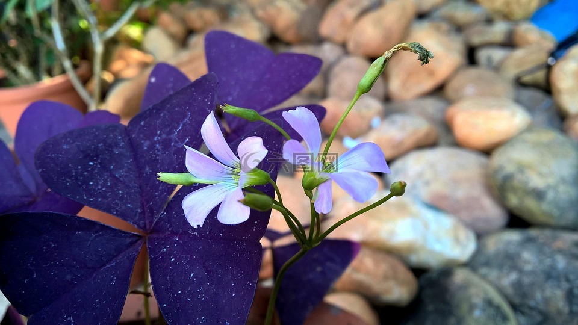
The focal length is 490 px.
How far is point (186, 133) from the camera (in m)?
0.112
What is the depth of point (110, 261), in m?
0.109
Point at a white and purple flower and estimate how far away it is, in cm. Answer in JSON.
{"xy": [222, 176], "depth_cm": 10.2}
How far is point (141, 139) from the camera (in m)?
0.115
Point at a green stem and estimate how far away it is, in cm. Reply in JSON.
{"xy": [352, 217], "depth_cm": 9.8}
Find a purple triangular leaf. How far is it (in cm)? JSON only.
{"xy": [128, 156], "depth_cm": 11.6}
